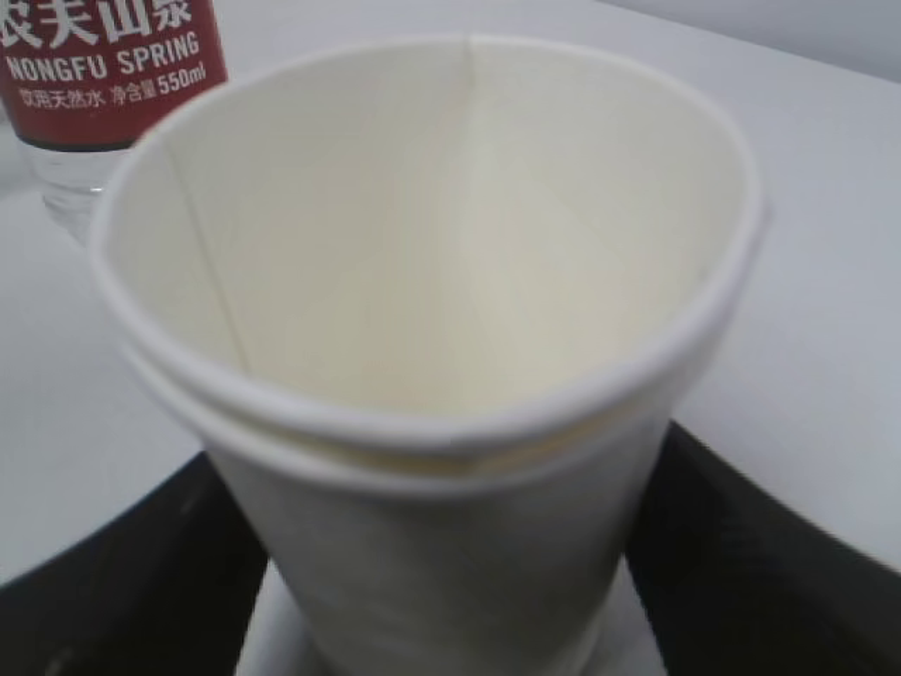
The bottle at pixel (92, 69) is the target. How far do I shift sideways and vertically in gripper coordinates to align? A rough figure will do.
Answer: Left by 9 cm / up by 6 cm
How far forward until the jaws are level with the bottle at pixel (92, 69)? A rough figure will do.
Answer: 9 cm
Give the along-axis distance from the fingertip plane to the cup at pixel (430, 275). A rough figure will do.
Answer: 2 cm
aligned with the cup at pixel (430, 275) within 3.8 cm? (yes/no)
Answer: Yes
